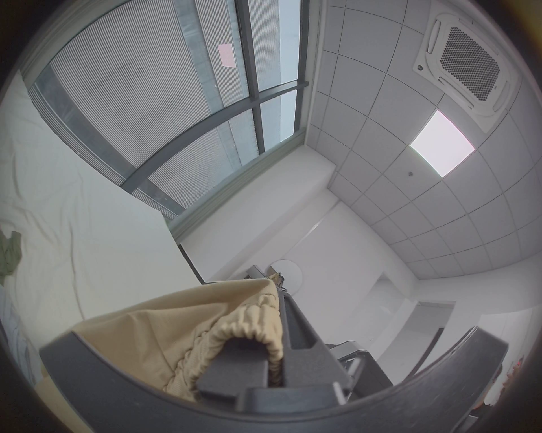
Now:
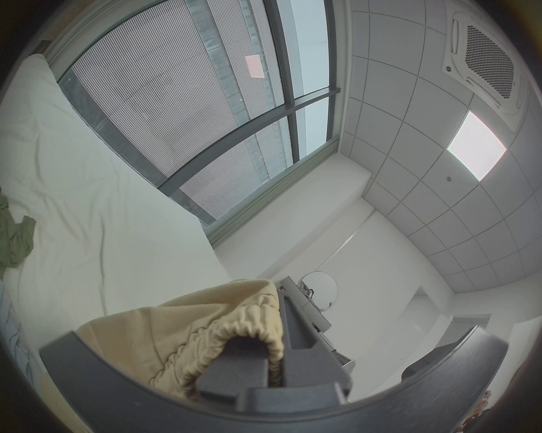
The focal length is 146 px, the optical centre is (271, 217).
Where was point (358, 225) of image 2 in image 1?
[322, 215]
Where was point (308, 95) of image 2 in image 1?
[277, 87]
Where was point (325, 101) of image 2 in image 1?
[293, 93]
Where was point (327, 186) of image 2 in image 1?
[292, 177]
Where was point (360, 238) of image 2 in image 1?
[325, 227]
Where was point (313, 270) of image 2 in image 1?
[279, 259]
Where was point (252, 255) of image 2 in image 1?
[218, 245]
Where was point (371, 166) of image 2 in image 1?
[335, 159]
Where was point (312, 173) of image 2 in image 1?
[278, 164]
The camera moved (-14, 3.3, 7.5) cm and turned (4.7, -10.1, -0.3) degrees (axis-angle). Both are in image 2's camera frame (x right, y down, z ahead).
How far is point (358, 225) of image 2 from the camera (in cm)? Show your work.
Match in image 1: (322, 215)
Lens distortion: too large to triangulate
Depth by eye: about 264.1 cm
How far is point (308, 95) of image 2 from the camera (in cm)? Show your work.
Match in image 1: (277, 87)
Lens distortion: too large to triangulate
Depth by eye: about 151.7 cm
